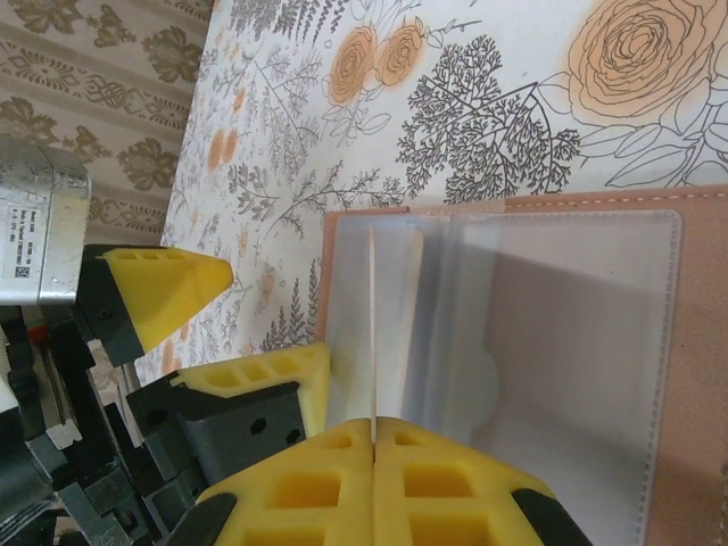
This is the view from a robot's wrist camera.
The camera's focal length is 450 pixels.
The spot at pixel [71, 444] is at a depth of 0.130 metres.
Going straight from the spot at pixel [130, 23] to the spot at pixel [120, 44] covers 0.029 metres.
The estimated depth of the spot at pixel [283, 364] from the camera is 0.159 metres.
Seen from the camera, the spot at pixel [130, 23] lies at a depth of 0.526 metres.
